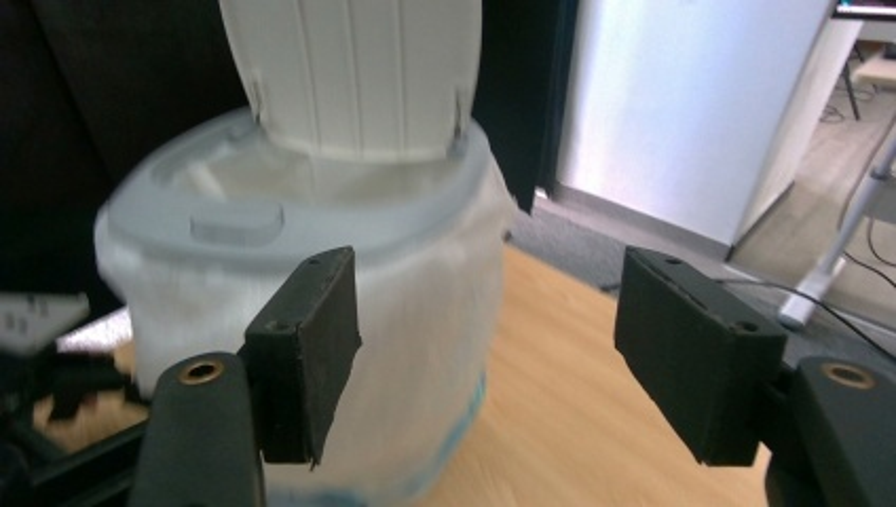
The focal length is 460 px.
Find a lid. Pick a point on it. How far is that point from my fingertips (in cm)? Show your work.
Where the fingertips would meet: pixel (483, 279), depth ~ 11.2 cm
Lid: pixel (263, 184), depth ~ 31.3 cm
Ahead = object depth - fingertip depth = 31.3 - 11.2 = 20.1 cm
Right of the fingertips ~ -13.5 cm
Down from the fingertips ~ -5.3 cm
Straight-line distance = sqrt(ahead**2 + right**2 + down**2) = sqrt(20.1**2 + (-13.5)**2 + (-5.3)**2) = 24.8 cm
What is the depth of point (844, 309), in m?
1.421
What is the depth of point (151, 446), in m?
0.053
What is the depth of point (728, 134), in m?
1.472
